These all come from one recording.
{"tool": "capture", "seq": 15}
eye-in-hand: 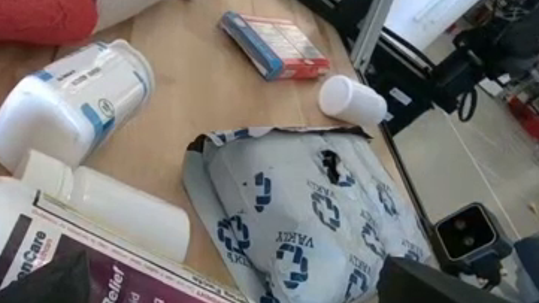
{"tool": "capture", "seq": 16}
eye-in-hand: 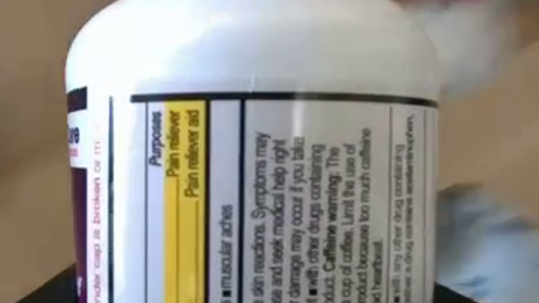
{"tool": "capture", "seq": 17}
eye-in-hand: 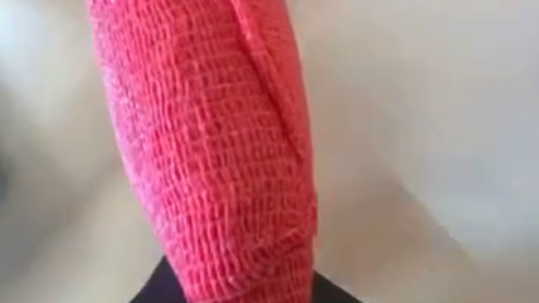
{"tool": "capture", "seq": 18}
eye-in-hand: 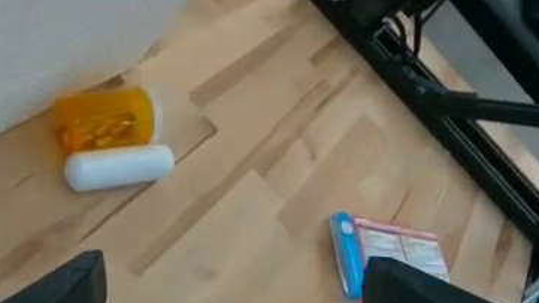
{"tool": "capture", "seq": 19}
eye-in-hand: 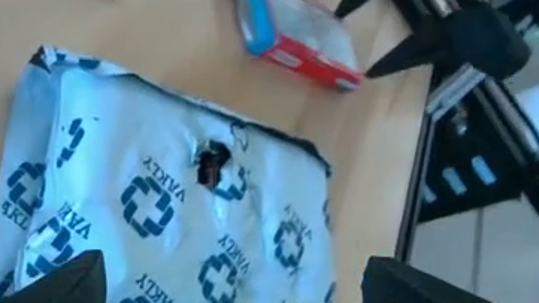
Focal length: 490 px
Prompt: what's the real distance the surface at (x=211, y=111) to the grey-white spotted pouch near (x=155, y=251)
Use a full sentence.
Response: The distance separating the surface at (x=211, y=111) and the grey-white spotted pouch near (x=155, y=251) is roughly 0.079 metres.

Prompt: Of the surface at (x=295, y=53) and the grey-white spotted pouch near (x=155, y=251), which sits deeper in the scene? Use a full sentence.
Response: Given the surface at (x=295, y=53) and the grey-white spotted pouch near (x=155, y=251), the farther one from the lens is the surface at (x=295, y=53).

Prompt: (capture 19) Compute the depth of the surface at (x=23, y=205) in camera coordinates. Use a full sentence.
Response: From the lens, the surface at (x=23, y=205) is about 0.200 metres away.

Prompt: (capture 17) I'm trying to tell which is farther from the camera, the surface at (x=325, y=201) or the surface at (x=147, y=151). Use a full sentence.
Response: Of the surface at (x=325, y=201) and the surface at (x=147, y=151), the one farther from the camera is the surface at (x=325, y=201).

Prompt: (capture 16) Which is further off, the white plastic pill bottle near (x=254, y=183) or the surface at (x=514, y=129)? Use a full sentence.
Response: When the white plastic pill bottle near (x=254, y=183) and the surface at (x=514, y=129) are compared by camera distance, the farther is the surface at (x=514, y=129).

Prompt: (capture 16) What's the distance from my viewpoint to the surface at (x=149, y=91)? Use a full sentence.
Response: Seen from the camera, the surface at (x=149, y=91) lies at a depth of 0.066 metres.

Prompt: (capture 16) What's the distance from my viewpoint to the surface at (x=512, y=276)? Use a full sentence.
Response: The photo places the surface at (x=512, y=276) at a depth of 0.218 metres.

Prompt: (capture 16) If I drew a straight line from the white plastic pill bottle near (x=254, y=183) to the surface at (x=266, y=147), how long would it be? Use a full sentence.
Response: As the crow flies, the white plastic pill bottle near (x=254, y=183) to the surface at (x=266, y=147) is 0.005 metres.

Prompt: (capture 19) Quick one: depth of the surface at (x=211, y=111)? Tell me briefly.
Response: The scene depth at the surface at (x=211, y=111) is 0.243 metres.

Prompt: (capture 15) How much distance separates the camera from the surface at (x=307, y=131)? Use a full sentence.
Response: The range from the camera to the surface at (x=307, y=131) is 0.333 metres.

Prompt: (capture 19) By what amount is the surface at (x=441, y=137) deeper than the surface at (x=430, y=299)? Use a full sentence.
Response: The surface at (x=441, y=137) is farther from the camera than the surface at (x=430, y=299) by 0.752 metres.

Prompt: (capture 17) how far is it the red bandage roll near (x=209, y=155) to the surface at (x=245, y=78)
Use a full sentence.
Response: The actual distance between the red bandage roll near (x=209, y=155) and the surface at (x=245, y=78) is close to 0.014 metres.

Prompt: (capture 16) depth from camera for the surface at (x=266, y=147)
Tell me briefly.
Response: The surface at (x=266, y=147) sits 0.066 metres from the camera.

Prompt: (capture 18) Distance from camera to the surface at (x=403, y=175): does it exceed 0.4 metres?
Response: Yes

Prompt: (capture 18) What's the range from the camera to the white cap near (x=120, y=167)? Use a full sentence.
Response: The camera is separated from the white cap near (x=120, y=167) by 0.340 metres.

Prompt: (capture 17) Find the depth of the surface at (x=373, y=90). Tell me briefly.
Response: The surface at (x=373, y=90) is at a depth of 0.157 metres.

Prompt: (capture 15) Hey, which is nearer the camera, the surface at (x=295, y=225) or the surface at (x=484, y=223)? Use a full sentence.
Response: Of the surface at (x=295, y=225) and the surface at (x=484, y=223), the one in front from the camera's view is the surface at (x=295, y=225).

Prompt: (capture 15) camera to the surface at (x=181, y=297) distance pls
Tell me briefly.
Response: The scene depth at the surface at (x=181, y=297) is 0.137 metres.

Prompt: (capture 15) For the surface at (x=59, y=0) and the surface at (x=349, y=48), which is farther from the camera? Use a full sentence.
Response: Comparing the surface at (x=59, y=0) with the surface at (x=349, y=48), the object at greater depth is the surface at (x=349, y=48).

